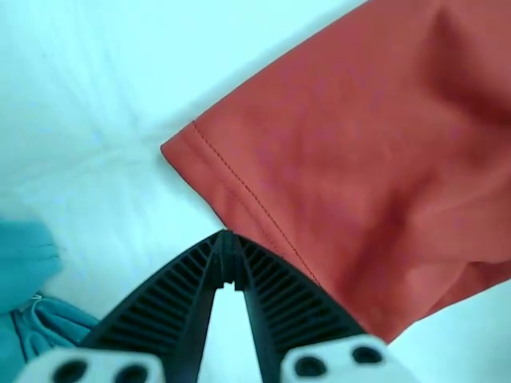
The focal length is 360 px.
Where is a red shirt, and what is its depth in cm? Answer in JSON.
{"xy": [359, 159], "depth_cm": 16.7}
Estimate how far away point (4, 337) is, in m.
0.17
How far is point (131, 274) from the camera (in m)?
0.19
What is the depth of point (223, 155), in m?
0.17
